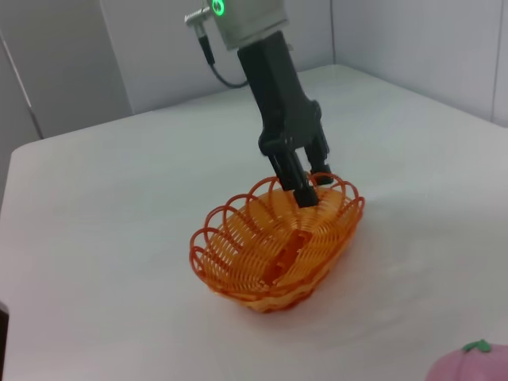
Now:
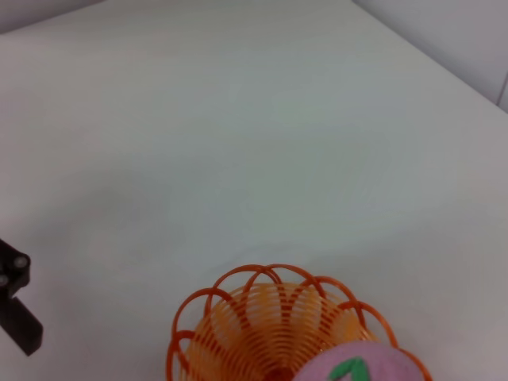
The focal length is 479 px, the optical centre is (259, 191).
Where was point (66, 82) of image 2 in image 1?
[199, 128]
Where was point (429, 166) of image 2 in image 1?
[440, 148]
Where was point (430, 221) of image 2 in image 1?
[439, 170]
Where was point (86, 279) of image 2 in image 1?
[217, 202]
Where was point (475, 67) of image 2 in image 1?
[473, 101]
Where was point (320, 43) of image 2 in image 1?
[368, 102]
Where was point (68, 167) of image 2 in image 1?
[203, 161]
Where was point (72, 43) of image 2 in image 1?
[202, 112]
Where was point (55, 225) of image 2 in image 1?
[196, 183]
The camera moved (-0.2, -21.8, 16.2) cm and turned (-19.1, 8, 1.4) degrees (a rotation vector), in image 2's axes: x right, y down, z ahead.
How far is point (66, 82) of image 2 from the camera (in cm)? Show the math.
In image 1: (199, 128)
Lens distortion: small
Corrected for the turn = (199, 128) rotated by (19.1, -8, -1.4) degrees = (114, -51)
Disparity in y = -51 - 82 = -133 px
Pixels from centre = -51 - 191 = -242 px
Depth = (focal length * move down - pixels from centre * move ahead) / disparity = (479 * (-21.8) - (-242) * 16.2) / (-133) = (-10442.2 - (-3920.4)) / (-133) = -6521.8 / (-133) = 49.0 cm
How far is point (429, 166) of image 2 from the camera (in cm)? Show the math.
In image 1: (440, 148)
Lens distortion: small
Corrected for the turn = (440, 148) rotated by (19.1, -8, -1.4) degrees = (376, -23)
Disparity in y = -23 - 166 = -189 px
Pixels from centre = -23 - 191 = -214 px
Depth = (focal length * move down - pixels from centre * move ahead) / disparity = (479 * (-21.8) - (-214) * 16.2) / (-189) = (-10442.2 - (-3466.8)) / (-189) = -6975.4 / (-189) = 36.9 cm
